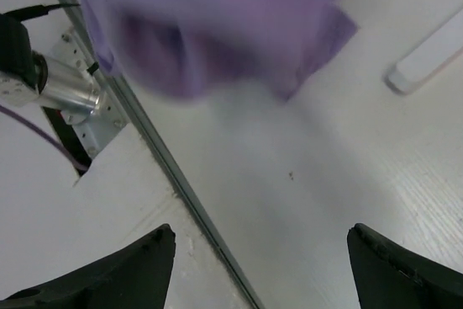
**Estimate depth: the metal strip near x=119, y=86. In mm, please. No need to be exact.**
477 millimeters

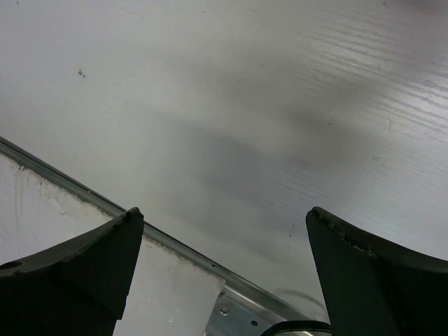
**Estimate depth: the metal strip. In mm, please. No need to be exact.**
253 millimeters

